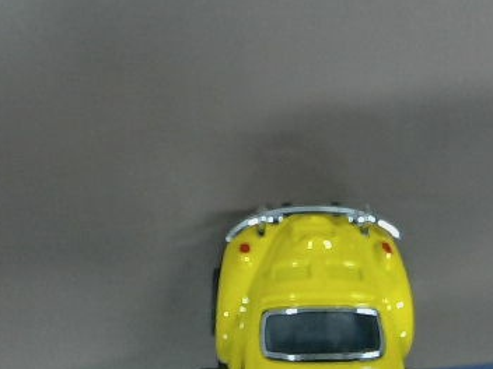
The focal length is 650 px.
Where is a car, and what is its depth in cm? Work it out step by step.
Location: (313, 301)
Edge pixels: (219, 357), (404, 357)
Size in the image = 404 − 219 = 185 px
True size ≈ 4.2 cm
Distance = focal length × true size / size in the image = 650 × 4.2 / 185 = 14.8 cm
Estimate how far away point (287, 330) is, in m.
0.14
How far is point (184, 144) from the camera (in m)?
0.16
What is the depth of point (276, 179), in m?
0.17
